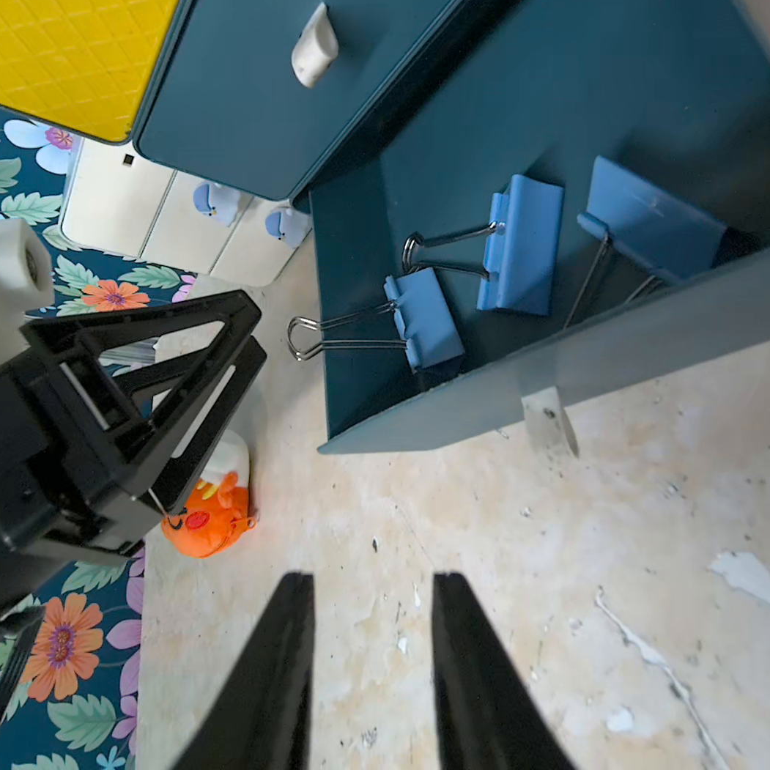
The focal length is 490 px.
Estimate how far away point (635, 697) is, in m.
0.159
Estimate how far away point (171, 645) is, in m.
0.485
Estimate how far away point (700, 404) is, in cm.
15.8
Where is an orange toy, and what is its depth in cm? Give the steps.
Position in the image: (217, 518)
Edges: (175, 546), (246, 487)
Size in the image = sqrt((246 - 175)^2 + (546 - 487)^2) = 92 px
Real size: about 6.9 cm
Distance = focal length * real size / size in the image = 490 * 6.9 / 92 = 36.8 cm
